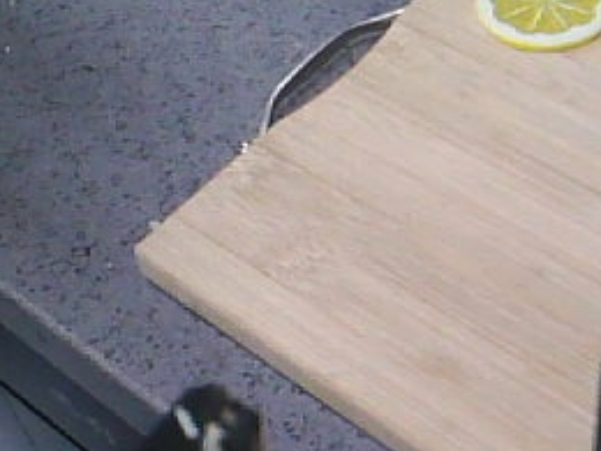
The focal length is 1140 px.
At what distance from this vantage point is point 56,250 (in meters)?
0.444

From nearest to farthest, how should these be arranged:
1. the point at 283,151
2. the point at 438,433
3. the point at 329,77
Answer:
the point at 438,433, the point at 283,151, the point at 329,77

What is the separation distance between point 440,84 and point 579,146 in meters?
0.064

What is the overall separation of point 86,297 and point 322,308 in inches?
3.64

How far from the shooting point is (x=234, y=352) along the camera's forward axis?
0.405 meters

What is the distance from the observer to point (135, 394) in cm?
40.4

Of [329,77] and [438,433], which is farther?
[329,77]

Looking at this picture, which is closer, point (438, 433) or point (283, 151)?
point (438, 433)

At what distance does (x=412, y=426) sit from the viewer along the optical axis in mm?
364

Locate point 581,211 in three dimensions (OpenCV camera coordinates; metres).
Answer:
(0.102, -0.005, 0.408)

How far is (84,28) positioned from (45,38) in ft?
0.058

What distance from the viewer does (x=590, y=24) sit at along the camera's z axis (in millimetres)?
466

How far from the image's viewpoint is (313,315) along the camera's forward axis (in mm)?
393

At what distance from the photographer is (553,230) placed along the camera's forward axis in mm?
405

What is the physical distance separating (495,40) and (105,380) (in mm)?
207

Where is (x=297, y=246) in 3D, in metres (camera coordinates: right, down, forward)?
(-0.001, 0.007, 0.413)

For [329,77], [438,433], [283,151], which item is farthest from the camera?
[329,77]

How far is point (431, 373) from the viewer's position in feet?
1.225

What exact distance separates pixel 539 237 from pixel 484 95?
74mm

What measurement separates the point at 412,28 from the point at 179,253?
0.145 meters

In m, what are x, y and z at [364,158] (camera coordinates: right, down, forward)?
(0.024, -0.026, 0.436)

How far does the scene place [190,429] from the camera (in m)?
0.103
